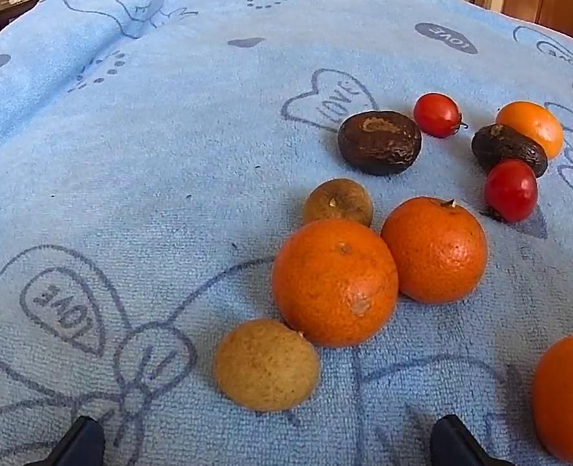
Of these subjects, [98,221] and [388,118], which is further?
[388,118]

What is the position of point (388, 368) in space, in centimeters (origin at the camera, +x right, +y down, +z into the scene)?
(3.2, 4.1, 11.5)

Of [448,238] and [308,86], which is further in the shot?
[308,86]

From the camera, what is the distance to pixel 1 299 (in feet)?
0.412

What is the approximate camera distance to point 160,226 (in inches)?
6.12

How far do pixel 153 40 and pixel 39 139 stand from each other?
0.510ft

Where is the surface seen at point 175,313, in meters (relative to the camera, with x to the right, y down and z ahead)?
(-0.037, 0.026, 0.126)

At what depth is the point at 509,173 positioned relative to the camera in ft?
0.517

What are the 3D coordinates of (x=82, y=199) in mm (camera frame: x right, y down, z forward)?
(-95, -19, 169)

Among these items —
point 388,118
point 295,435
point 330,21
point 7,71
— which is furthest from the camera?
point 330,21

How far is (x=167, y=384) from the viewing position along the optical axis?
10.7cm

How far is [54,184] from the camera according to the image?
6.97 inches

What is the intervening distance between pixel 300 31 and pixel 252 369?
12.69 inches

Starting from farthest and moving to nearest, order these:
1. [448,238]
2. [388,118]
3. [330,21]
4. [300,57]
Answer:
[330,21], [300,57], [388,118], [448,238]

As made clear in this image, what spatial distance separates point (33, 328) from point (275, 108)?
17.0 cm

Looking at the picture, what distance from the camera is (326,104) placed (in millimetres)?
229

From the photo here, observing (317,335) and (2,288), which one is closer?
(317,335)

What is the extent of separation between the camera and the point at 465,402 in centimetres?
10.5

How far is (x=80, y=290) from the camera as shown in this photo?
0.432ft

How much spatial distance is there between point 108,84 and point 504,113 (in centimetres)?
25.7

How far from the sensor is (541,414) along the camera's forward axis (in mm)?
93

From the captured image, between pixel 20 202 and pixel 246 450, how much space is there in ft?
0.532

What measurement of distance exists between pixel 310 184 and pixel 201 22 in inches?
11.08
